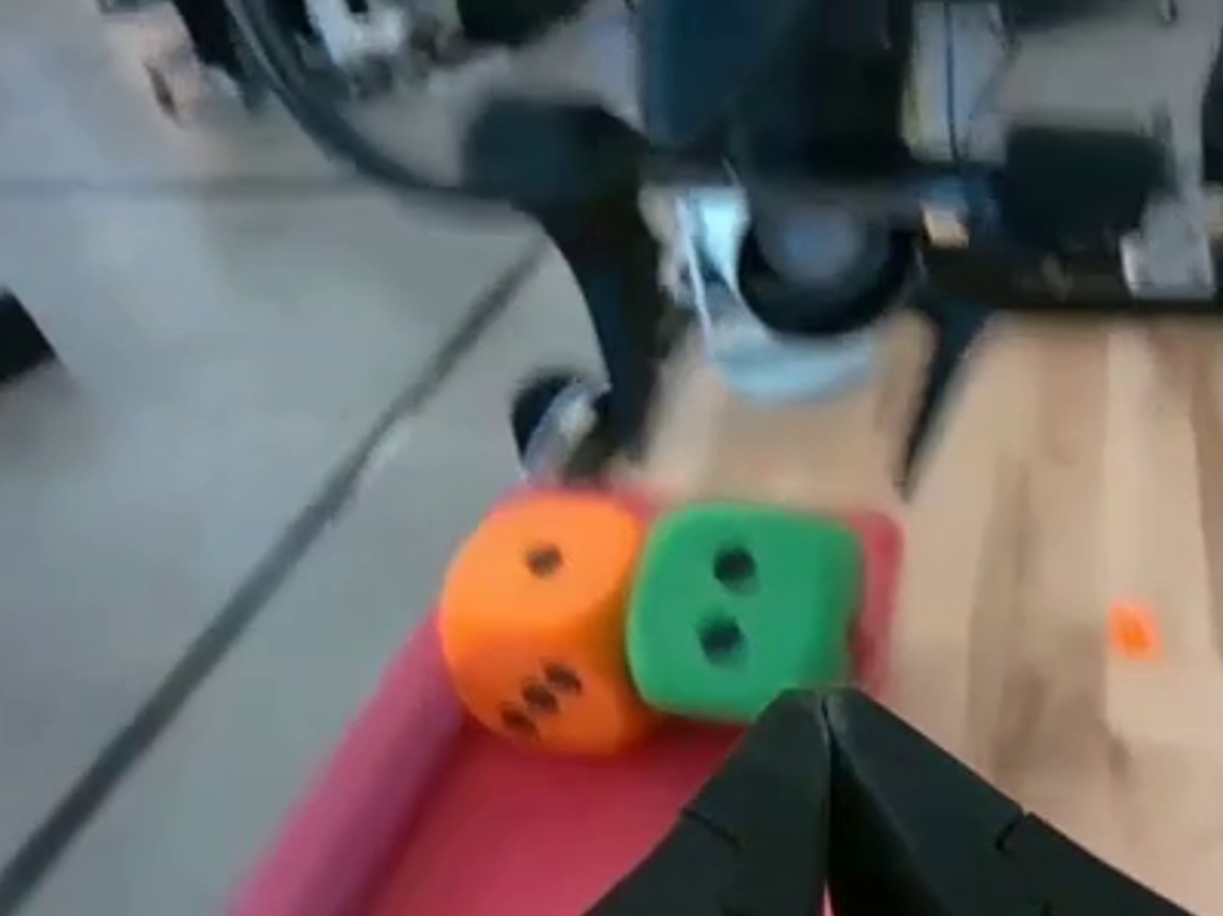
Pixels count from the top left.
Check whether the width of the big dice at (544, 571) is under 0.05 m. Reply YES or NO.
NO.

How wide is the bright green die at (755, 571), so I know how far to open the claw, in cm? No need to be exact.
8 cm.

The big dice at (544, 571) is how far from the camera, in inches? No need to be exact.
16 in.

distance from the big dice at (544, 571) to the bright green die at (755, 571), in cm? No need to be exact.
9 cm.

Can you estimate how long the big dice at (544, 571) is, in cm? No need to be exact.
11 cm.

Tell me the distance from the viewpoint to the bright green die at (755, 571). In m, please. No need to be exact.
0.38 m.

